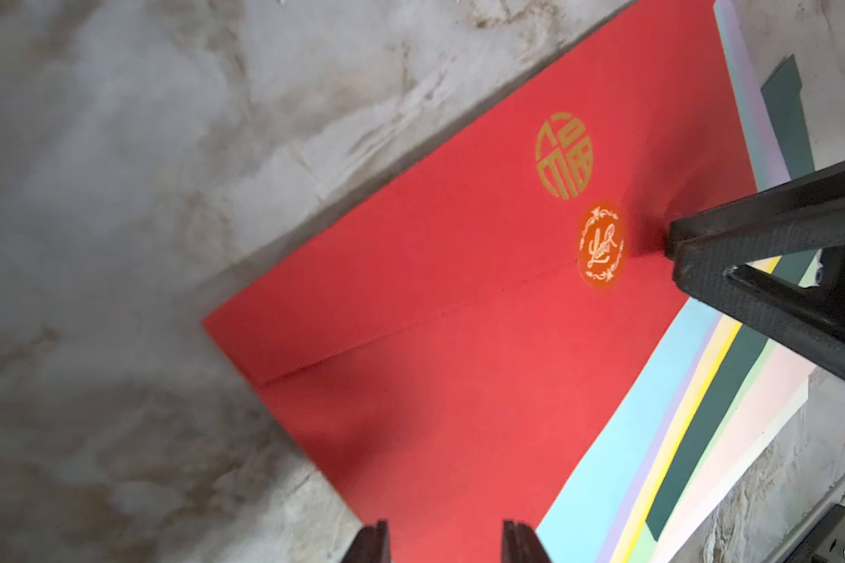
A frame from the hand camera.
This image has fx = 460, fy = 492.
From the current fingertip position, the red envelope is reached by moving 0cm to the left, 2cm up and 5cm forward.
